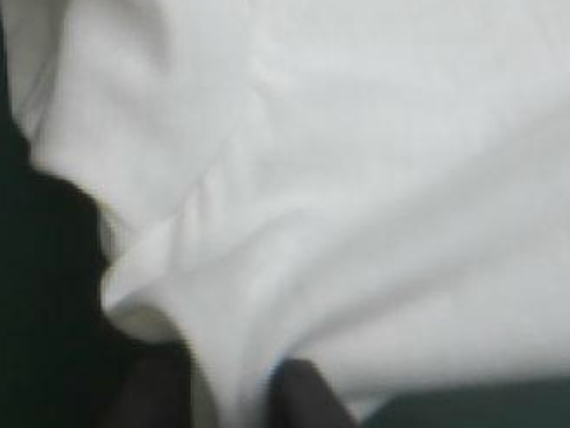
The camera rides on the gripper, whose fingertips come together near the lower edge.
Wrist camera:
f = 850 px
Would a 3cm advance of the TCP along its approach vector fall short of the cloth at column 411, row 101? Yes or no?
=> yes
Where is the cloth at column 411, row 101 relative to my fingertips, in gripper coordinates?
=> It's 3.3cm to the right, 3.4cm up and 4.7cm forward.
